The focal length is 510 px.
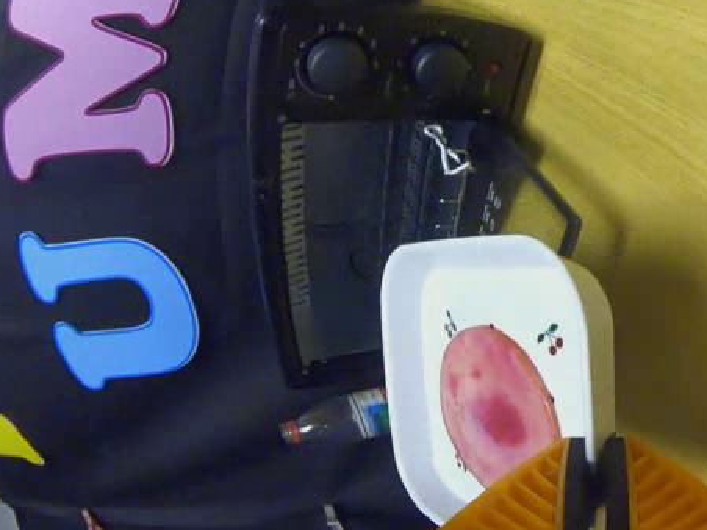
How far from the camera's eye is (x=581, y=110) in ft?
0.915

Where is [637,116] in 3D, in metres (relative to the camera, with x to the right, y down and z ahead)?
(0.147, -0.094, 0.234)

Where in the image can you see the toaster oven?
(371, 172)

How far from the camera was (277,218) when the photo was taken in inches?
13.69

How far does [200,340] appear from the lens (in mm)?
890

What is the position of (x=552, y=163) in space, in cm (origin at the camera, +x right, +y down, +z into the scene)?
(13.0, -7.9, 31.7)

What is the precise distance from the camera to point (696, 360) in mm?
227

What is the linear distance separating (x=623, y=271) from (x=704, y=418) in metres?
0.114

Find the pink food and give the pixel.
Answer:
[496, 404]

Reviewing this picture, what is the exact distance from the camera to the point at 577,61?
0.895ft

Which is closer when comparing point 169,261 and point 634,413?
point 634,413

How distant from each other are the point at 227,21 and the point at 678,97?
1.960 feet

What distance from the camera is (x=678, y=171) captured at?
0.706 ft

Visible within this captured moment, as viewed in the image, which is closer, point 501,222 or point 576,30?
point 576,30

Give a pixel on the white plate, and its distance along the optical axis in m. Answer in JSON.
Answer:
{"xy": [416, 343], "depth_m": 0.265}

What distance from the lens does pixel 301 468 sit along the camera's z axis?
3.501 feet

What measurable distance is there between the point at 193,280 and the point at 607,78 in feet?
2.377

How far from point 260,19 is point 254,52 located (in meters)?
0.022

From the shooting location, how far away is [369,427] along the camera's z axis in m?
0.567

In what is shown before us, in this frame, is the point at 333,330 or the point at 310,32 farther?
the point at 333,330
